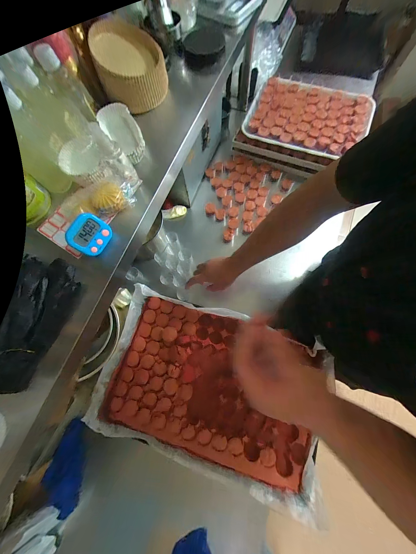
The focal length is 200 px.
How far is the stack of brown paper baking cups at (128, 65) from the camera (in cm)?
45.4
